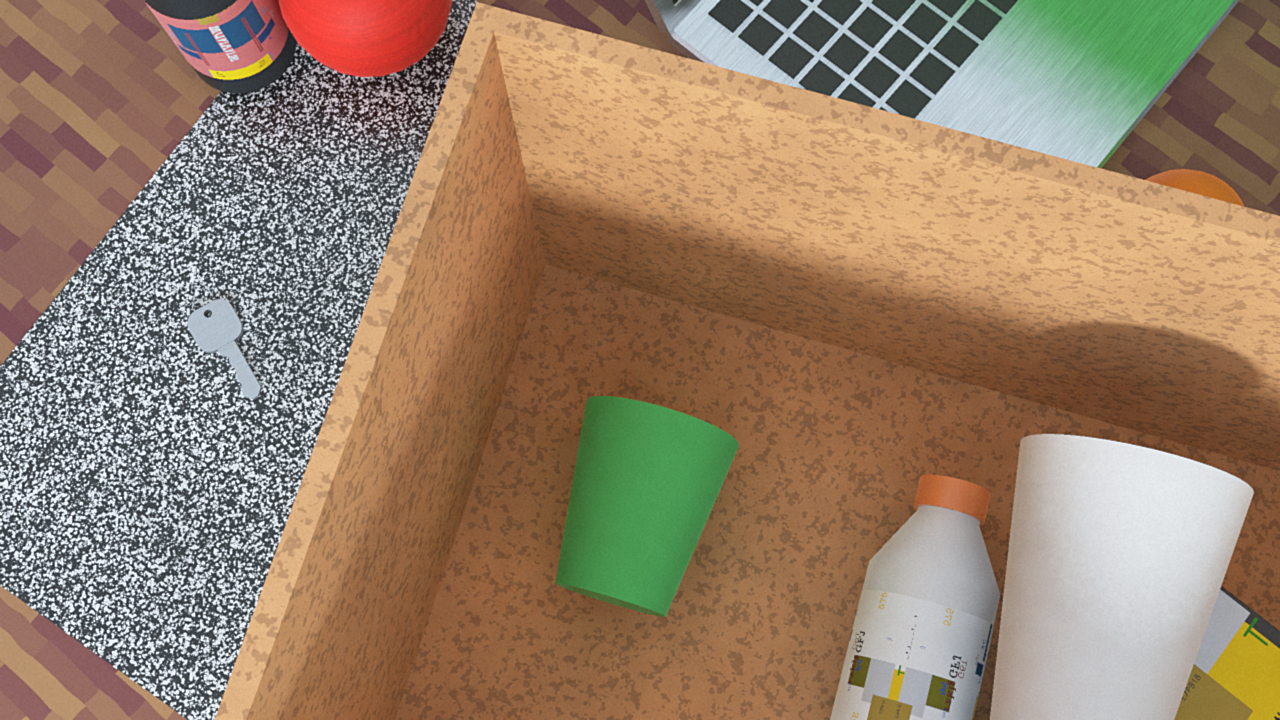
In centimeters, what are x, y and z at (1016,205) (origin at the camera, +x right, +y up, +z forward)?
(11.7, 4.8, 38.9)

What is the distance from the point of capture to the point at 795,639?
1.793ft

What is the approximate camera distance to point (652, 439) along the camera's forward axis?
1.645 feet

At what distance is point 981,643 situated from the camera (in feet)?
1.645

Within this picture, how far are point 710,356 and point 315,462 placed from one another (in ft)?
0.867

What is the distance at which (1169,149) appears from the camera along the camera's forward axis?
0.609 meters

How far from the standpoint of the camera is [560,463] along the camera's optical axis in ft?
1.857

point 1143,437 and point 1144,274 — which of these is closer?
point 1144,274

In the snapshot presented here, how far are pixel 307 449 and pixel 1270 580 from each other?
1.424 ft

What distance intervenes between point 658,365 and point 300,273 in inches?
6.89

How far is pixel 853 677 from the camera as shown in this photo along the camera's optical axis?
1.654ft

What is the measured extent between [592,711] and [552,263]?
20.3cm

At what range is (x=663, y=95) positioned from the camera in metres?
0.388

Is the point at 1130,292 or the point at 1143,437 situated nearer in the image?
the point at 1130,292

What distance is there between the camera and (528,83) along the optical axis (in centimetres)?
40.8

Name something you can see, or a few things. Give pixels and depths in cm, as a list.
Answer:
- cup [639, 501]: 49.8 cm

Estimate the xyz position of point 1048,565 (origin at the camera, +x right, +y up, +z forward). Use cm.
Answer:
(14.0, -7.0, 42.9)

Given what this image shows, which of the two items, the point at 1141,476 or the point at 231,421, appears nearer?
the point at 1141,476
